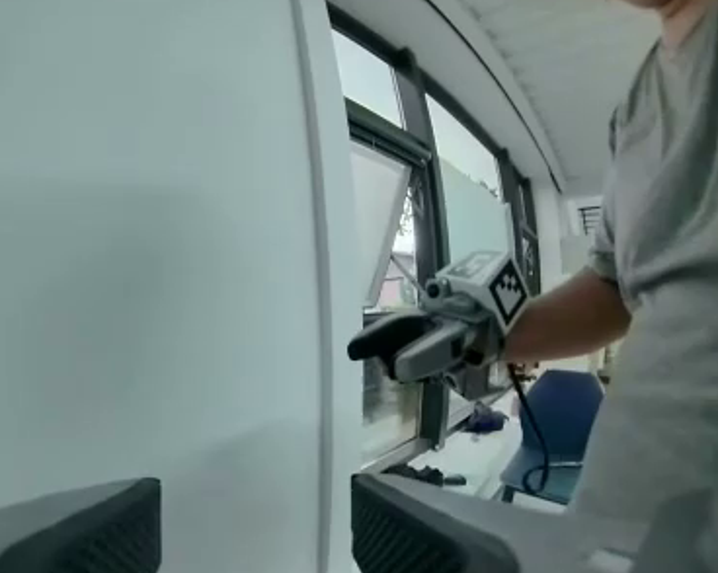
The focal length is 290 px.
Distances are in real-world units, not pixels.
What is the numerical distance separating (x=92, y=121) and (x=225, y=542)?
2.308ft

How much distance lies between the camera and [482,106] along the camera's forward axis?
2213mm

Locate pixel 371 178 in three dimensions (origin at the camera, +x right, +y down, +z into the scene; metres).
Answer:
(0.069, -0.485, 1.354)

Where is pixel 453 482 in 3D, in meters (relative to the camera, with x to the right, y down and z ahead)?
(0.446, 0.791, 1.106)

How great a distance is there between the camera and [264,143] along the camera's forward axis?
0.492 metres

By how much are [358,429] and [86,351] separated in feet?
1.681

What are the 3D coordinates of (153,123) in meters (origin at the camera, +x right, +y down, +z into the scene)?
(-0.278, -0.257, 0.345)

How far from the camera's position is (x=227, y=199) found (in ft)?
1.399

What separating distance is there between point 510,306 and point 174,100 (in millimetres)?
536

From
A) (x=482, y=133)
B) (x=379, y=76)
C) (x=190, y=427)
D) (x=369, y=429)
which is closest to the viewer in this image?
(x=190, y=427)

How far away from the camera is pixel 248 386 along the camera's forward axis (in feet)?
1.379

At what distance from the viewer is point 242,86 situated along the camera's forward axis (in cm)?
47.1

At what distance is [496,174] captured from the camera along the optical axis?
2.856 metres

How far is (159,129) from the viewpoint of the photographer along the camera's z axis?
0.352 m

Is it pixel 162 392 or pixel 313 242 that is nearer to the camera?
pixel 162 392

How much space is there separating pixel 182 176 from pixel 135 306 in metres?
0.206

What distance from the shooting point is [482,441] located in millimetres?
1570

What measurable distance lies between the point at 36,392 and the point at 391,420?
4.670 ft

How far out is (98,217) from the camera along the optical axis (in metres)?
0.280

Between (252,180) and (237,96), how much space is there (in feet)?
0.539

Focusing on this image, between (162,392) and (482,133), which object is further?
(482,133)

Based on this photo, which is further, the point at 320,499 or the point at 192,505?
the point at 320,499

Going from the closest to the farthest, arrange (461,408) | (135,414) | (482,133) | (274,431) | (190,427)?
(135,414) < (190,427) < (274,431) < (461,408) < (482,133)
